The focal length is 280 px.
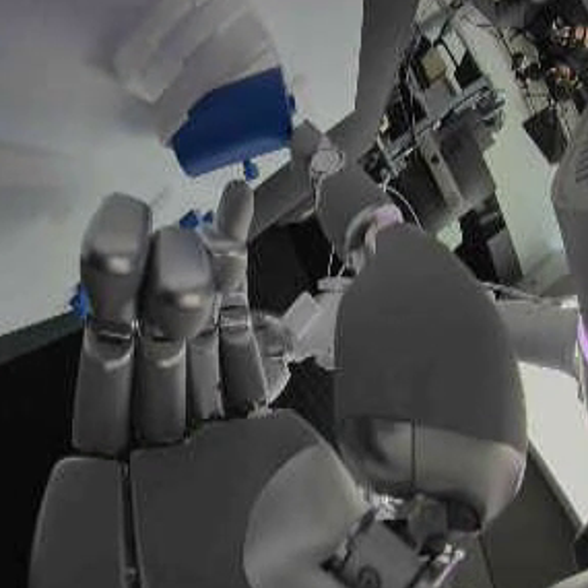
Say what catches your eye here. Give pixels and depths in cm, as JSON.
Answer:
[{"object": "blue block", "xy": [230, 124], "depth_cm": 12.1}]

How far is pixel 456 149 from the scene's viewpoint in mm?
1134

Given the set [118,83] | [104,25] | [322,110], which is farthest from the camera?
[322,110]

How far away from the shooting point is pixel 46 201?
0.358 feet

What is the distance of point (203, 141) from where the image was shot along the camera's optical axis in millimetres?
123

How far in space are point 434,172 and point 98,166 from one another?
1344 mm

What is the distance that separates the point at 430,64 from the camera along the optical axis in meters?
1.087

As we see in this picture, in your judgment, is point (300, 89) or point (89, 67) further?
point (300, 89)

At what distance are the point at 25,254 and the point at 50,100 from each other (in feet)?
0.366

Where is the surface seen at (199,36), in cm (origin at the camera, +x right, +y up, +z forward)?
(-3.7, 8.1, 8.5)

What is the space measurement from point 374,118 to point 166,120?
0.384 metres

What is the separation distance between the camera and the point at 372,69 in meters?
0.234

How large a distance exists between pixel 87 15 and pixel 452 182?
4.525 feet

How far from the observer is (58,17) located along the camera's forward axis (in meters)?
0.047

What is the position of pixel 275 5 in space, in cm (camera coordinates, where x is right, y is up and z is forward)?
(-0.7, 10.7, 10.0)

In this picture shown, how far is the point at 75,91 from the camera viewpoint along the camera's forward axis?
2.92 inches

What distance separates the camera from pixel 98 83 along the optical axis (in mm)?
80

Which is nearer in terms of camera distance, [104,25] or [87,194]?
[104,25]
